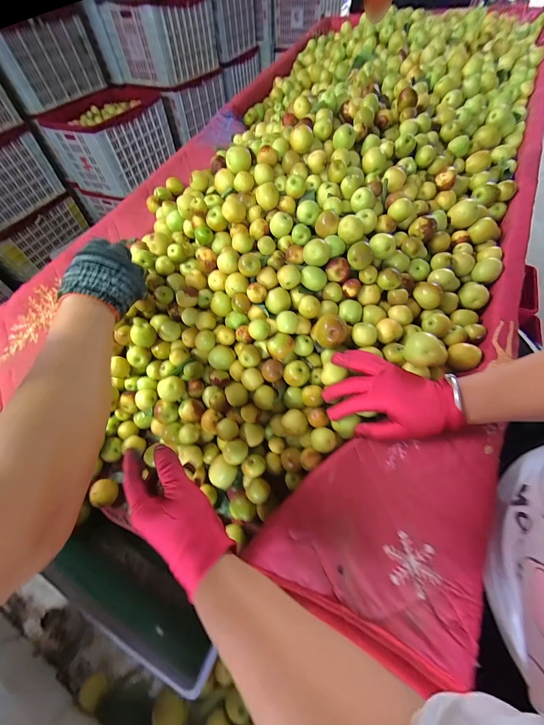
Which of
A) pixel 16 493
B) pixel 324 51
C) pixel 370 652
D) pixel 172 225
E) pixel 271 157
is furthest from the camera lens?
pixel 324 51

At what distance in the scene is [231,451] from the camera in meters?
0.395

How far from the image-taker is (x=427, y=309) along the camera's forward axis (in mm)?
423

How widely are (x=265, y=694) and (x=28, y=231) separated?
185.4 cm

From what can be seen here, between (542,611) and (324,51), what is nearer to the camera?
(542,611)

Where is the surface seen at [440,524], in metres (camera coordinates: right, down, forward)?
(0.179, 0.173, 0.290)

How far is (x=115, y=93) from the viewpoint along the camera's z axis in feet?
4.524

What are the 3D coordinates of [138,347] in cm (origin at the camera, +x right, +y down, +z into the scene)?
(-22.0, -2.4, 44.6)

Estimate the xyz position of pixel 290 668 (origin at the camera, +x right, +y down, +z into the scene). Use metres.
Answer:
(0.012, 0.201, 0.179)

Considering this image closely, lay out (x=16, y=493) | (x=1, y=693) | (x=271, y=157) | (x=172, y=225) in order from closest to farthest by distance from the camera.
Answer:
(x=16, y=493)
(x=1, y=693)
(x=271, y=157)
(x=172, y=225)

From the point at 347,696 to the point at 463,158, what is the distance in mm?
824

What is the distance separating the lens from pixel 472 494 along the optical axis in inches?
11.87

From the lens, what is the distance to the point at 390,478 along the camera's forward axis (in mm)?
323

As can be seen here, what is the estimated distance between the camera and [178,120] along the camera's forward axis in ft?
4.969

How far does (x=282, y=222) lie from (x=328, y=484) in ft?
1.305

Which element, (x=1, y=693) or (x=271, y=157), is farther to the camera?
(x=271, y=157)

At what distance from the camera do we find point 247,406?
0.411 meters

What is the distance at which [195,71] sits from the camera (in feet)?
4.838

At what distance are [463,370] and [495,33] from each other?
3.678ft

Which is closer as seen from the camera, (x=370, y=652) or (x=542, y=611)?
(x=542, y=611)

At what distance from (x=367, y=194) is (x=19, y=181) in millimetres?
1611

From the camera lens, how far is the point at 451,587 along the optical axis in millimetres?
263

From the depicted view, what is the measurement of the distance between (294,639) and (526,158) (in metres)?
0.866
